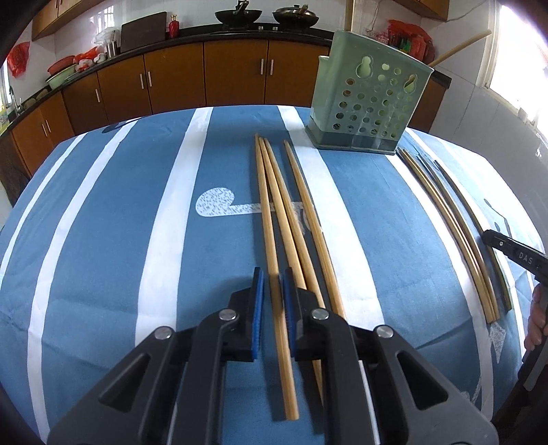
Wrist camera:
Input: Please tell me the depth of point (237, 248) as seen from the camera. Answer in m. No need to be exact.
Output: 0.15 m
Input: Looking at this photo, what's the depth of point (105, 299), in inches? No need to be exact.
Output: 4 in
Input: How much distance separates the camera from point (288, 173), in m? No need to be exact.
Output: 0.21 m
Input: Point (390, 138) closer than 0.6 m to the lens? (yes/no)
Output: yes
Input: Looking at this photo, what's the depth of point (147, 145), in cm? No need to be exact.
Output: 23 cm
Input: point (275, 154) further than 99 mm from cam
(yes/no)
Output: yes
